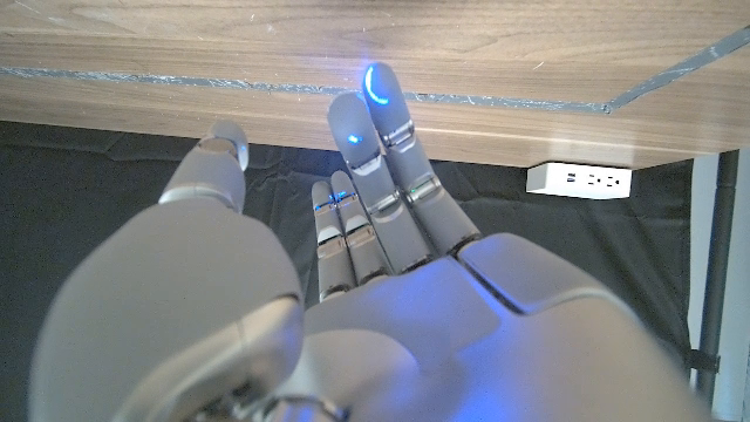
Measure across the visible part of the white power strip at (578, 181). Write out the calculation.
Physical size ≈ 5.2 cm
Endpoints: (577, 196), (580, 166)
Size in pixels = √((580 − 577)² + (196 − 166)²) = 30 px
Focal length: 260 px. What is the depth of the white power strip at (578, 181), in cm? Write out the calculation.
Depth = focal length × physical size ÷ size in pixels = 260 × 5.2 ÷ 30 = 45.1 cm
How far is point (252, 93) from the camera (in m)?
0.313
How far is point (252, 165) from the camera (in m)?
0.565
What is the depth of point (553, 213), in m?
0.513
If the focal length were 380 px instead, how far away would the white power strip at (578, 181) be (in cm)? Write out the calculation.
Depth = focal length × physical size ÷ size in pixels = 380 × 5.2 ÷ 30 = 65.9 cm
